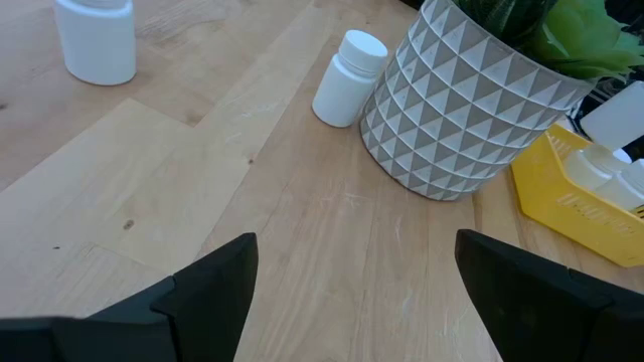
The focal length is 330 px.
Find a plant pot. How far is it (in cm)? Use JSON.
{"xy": [463, 112], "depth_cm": 21.3}
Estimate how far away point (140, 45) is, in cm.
25.2
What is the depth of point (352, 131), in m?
0.292
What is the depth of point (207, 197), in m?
0.194
